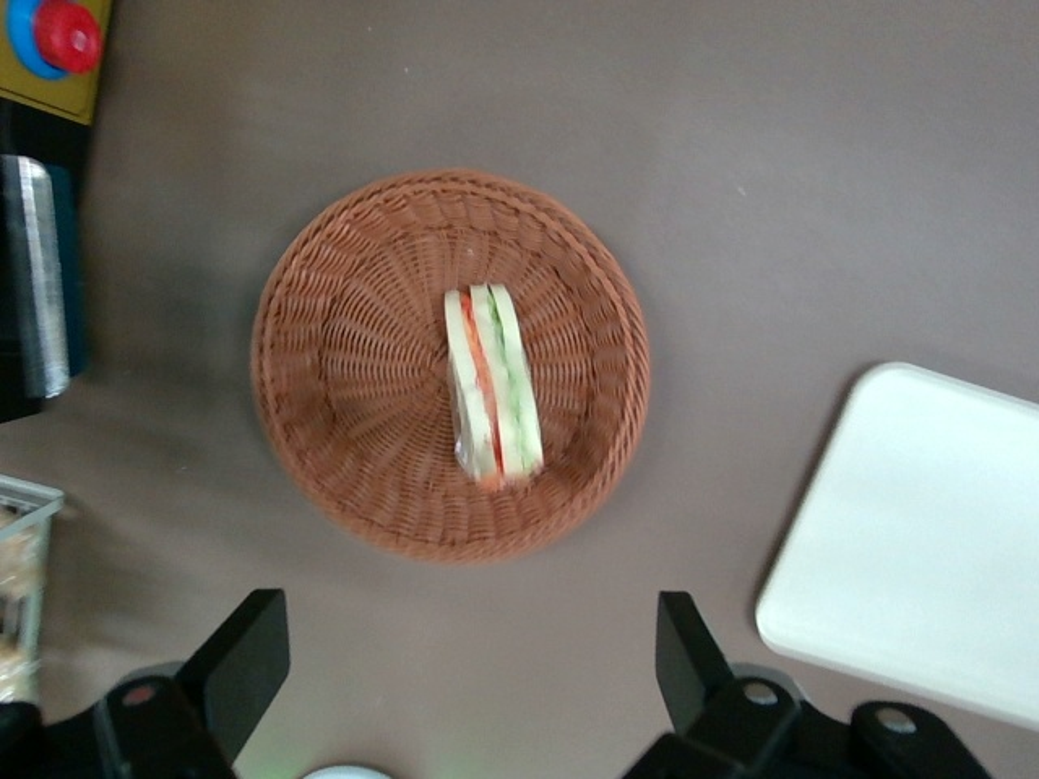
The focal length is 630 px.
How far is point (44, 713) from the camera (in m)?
0.60
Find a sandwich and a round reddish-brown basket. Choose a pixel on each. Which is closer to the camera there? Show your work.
Sandwich: at (492, 390), depth ≈ 43.6 cm
Round reddish-brown basket: at (348, 336), depth ≈ 50.3 cm
Comparison: 43.6 < 50.3
Closer to the camera: sandwich
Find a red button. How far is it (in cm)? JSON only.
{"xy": [67, 33], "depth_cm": 39.3}
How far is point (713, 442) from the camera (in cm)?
52.2
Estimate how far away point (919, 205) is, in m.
0.47
